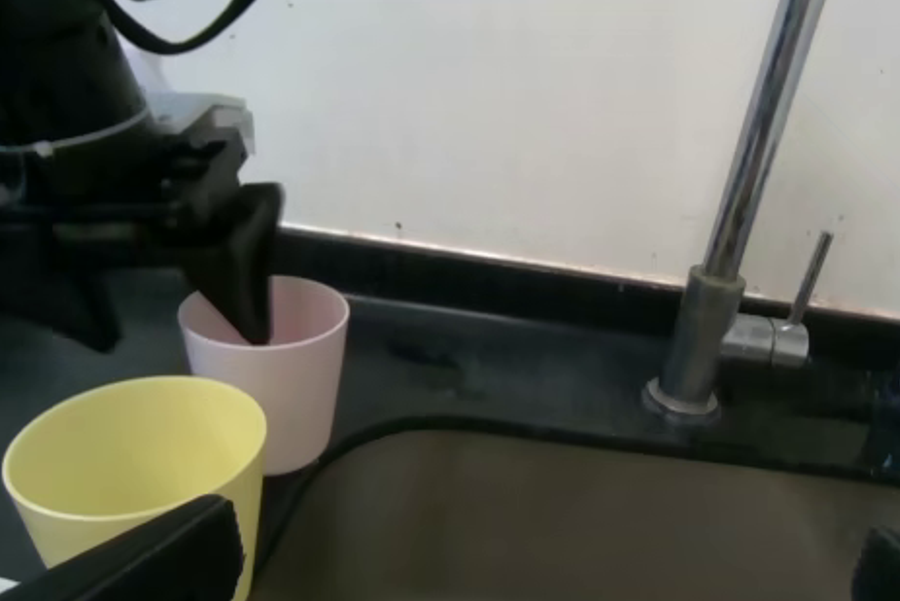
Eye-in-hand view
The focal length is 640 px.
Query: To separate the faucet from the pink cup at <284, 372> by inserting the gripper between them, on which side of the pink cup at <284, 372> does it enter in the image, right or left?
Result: right
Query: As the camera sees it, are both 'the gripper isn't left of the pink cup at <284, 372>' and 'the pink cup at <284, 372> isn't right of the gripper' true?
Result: yes
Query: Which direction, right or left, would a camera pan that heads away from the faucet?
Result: left
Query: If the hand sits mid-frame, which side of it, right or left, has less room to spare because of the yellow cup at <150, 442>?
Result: left
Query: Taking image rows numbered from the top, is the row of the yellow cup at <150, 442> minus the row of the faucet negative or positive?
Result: positive
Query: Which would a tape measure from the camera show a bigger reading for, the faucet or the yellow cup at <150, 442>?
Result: the faucet
